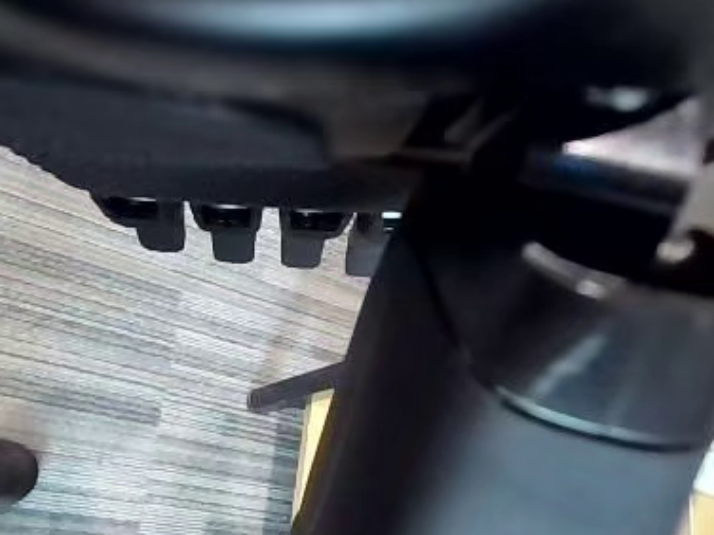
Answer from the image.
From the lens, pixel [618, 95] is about 2 inches away.
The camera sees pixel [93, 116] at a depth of 2 inches.
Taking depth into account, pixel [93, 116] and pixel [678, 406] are 2 inches apart.
